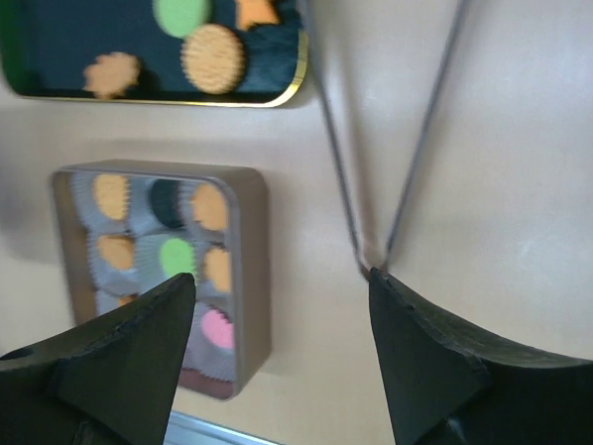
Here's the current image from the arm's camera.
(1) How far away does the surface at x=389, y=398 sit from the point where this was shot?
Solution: 12 centimeters
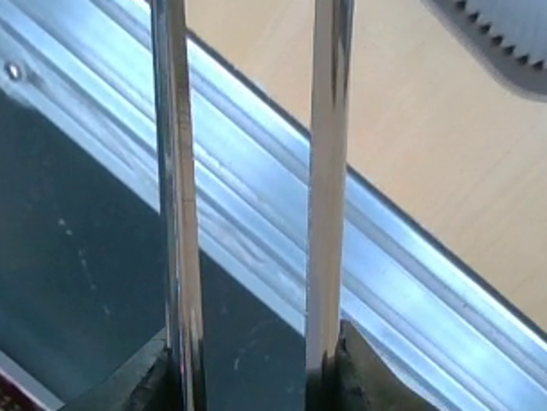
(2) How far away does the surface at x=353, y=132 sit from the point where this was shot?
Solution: 28 centimeters
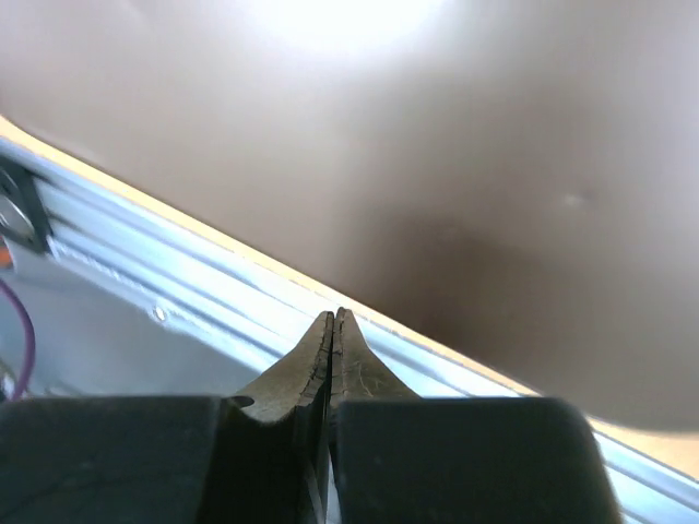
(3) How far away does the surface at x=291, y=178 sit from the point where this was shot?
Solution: 16 centimeters
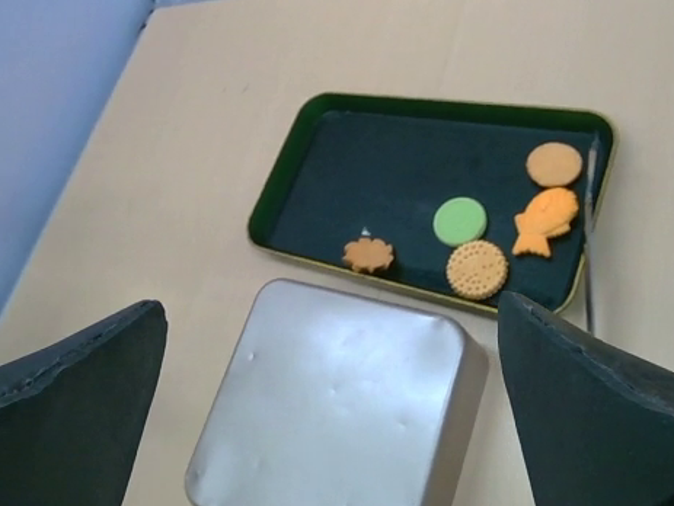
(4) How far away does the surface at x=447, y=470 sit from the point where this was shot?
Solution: 38 centimeters
